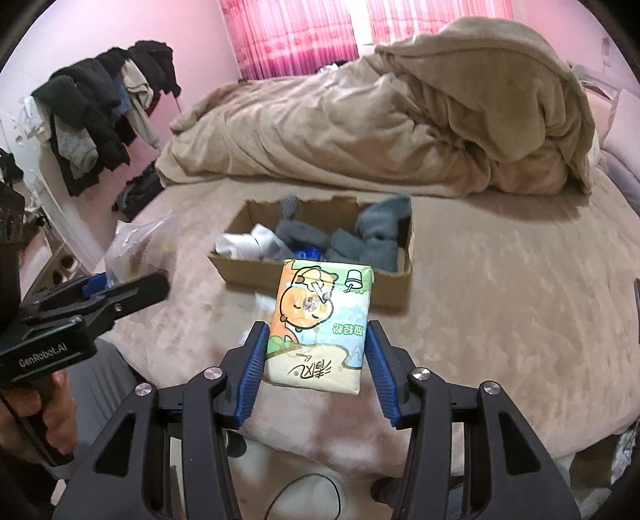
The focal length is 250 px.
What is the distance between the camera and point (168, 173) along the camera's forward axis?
27.51 inches

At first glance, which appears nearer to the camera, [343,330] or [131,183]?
[343,330]

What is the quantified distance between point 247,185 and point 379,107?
0.37 m

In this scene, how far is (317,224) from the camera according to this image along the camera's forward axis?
371mm

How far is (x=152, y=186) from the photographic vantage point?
4.199ft

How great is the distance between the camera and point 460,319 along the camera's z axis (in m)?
0.26

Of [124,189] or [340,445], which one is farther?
[124,189]

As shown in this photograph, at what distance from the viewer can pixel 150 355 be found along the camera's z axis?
305mm

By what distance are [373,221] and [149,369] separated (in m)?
0.40

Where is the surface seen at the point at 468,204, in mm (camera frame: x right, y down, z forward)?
(293, -112, 401)

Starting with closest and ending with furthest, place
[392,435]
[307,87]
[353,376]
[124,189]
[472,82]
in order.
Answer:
[353,376] < [392,435] < [472,82] < [307,87] < [124,189]

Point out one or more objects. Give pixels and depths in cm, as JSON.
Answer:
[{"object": "cartoon-printed tissue pack", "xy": [320, 324], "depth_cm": 10.7}]

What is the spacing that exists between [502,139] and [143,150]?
6.942 ft

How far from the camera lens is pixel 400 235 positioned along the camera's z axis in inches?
12.57

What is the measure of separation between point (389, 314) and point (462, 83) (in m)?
0.38

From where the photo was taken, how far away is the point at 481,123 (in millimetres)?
320

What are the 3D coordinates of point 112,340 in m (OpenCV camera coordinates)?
(-0.387, 0.147, 0.332)

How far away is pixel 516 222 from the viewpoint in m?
0.34
